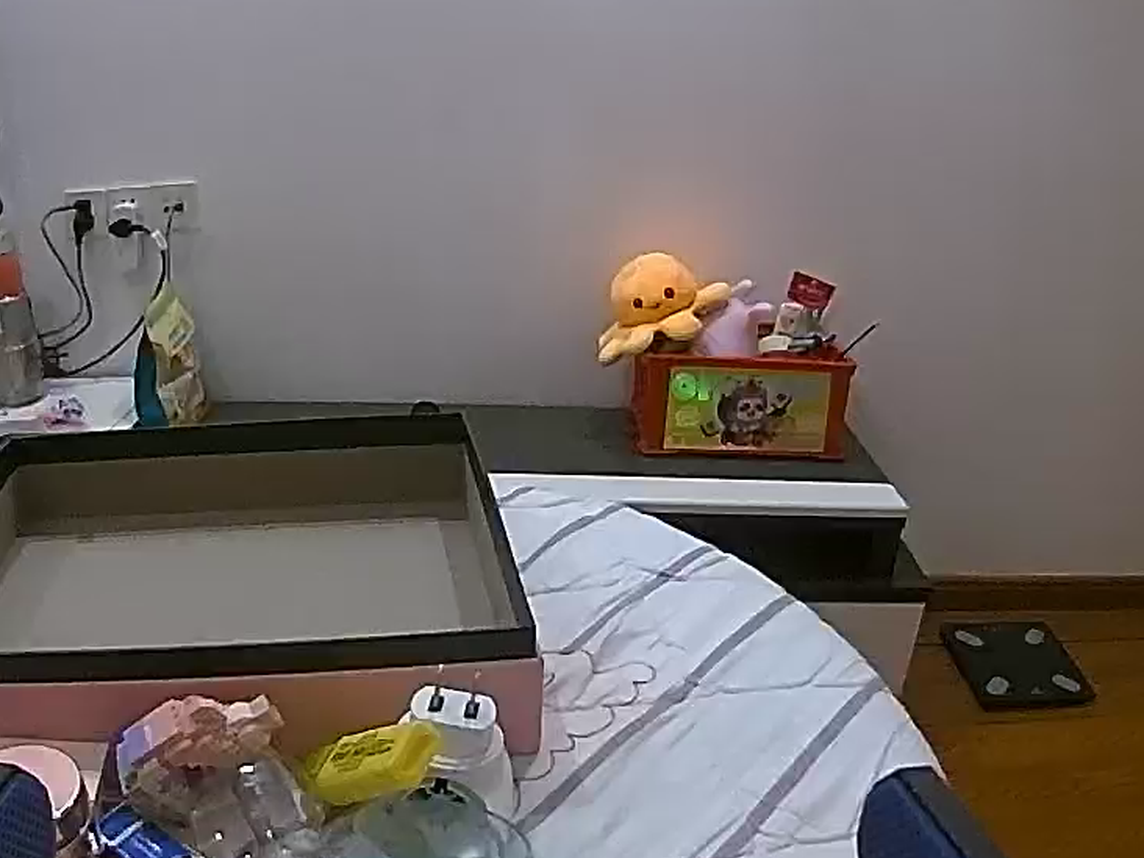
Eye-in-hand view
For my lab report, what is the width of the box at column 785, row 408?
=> roughly 0.15m
